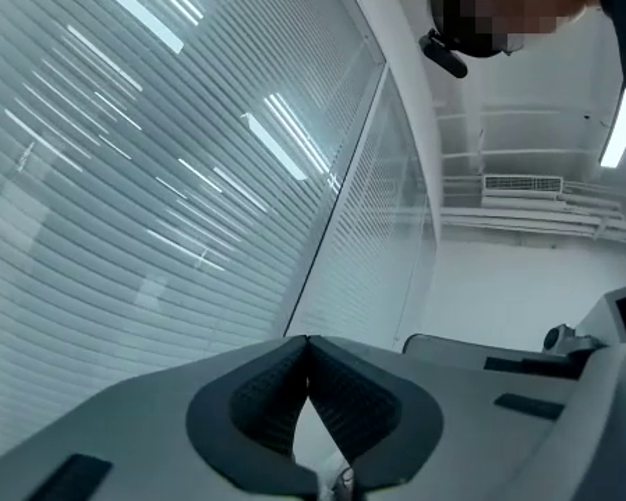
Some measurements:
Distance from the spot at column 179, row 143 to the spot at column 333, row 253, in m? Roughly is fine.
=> roughly 0.46 m
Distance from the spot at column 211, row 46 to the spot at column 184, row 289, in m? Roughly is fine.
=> roughly 0.42 m
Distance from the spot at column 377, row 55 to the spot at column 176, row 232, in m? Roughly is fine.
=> roughly 1.09 m
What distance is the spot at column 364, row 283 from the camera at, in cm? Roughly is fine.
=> It's roughly 78 cm from the lens.
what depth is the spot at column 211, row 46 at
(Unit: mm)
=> Roughly 246 mm.
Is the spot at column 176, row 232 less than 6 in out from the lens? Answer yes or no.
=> No
